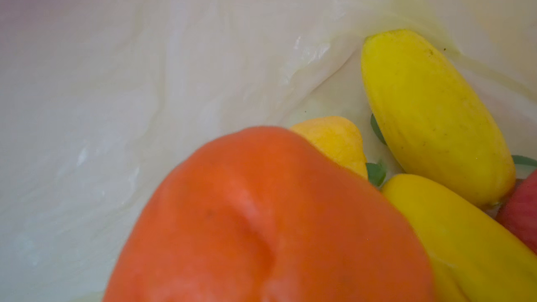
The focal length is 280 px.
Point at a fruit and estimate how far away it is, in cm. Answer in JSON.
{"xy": [444, 140], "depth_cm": 14.9}
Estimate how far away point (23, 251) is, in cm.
21.9
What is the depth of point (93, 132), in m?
0.257
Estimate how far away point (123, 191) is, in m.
0.226
